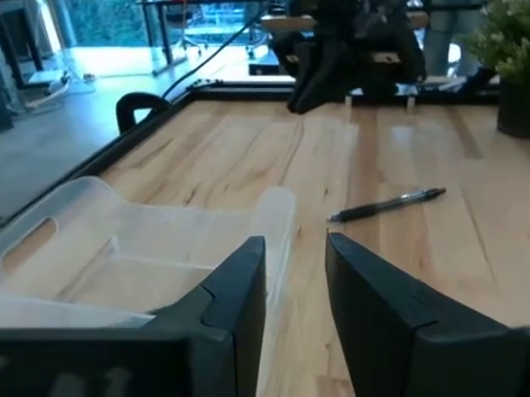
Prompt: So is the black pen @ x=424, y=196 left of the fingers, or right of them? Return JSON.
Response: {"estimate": "right"}

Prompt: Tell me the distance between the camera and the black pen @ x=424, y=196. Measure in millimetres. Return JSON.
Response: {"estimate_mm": 422}

